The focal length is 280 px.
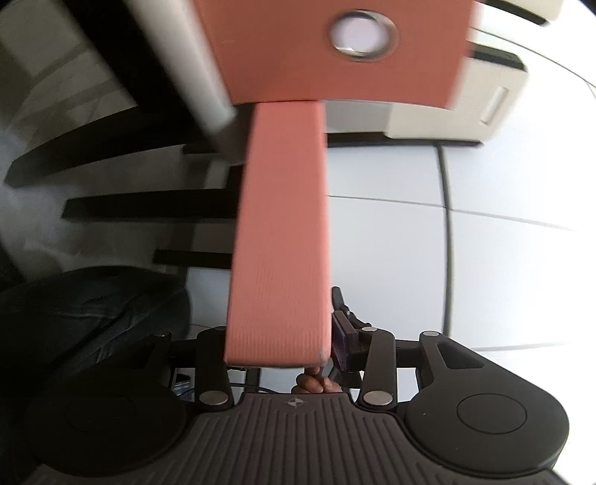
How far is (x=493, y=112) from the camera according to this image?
500mm

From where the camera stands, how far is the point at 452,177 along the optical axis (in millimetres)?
652

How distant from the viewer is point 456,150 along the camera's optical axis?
668 millimetres

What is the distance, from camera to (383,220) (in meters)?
0.643

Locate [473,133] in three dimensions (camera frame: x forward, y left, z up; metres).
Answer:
(0.591, -0.477, 0.313)

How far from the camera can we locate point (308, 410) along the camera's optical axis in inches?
2.24

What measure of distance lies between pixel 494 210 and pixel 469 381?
0.763m

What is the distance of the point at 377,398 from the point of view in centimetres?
6.1

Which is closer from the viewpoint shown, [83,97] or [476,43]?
[476,43]

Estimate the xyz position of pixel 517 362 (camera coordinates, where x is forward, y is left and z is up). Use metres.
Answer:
(0.523, -0.595, -0.300)

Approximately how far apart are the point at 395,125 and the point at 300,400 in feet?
2.185

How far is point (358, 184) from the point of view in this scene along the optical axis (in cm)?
67.1

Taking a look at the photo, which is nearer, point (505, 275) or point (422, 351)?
point (422, 351)

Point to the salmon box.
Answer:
(283, 223)

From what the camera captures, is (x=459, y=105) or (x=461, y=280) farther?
(x=461, y=280)

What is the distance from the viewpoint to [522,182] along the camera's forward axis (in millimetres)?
624

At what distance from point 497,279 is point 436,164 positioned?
34.6 cm

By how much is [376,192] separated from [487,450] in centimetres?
67.1
